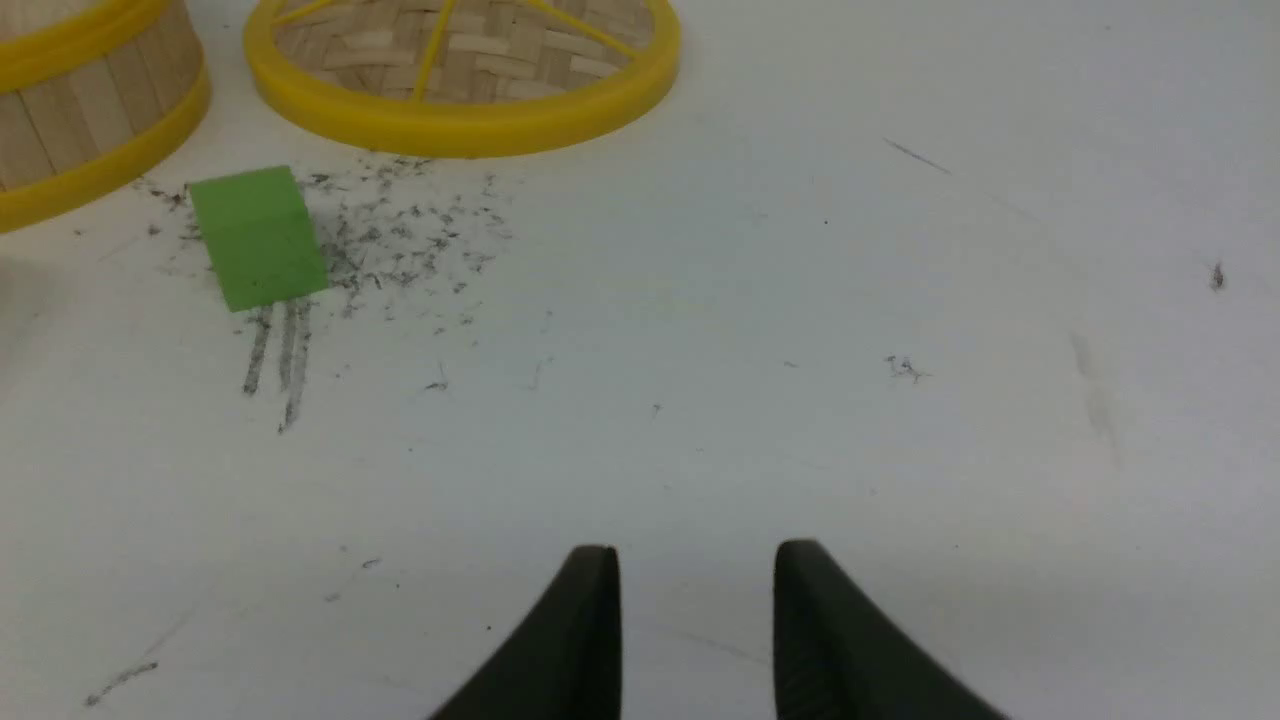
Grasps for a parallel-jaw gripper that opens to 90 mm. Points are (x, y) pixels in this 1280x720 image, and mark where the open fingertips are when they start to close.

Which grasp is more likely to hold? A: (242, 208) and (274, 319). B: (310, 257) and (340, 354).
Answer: A

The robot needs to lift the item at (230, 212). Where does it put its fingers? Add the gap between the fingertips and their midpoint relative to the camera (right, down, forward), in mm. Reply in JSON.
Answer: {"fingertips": [[183, 277], [345, 240]], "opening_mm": 57, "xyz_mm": [-144, -43, 334]}

